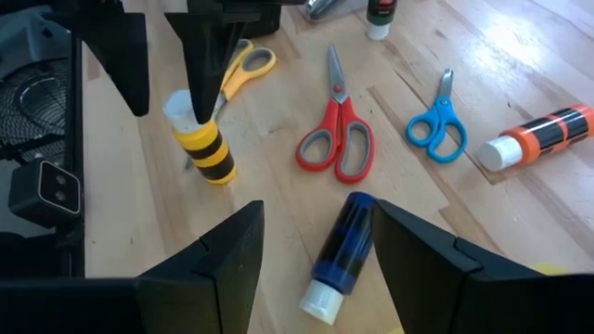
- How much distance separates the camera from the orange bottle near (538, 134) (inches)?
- 10.1 in
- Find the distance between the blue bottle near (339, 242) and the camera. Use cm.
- 22.7 cm
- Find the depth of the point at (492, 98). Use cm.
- 32.0 cm
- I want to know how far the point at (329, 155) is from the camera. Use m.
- 0.290 m
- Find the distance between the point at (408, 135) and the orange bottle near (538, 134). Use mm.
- 106 mm
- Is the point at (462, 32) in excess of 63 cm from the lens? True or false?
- false
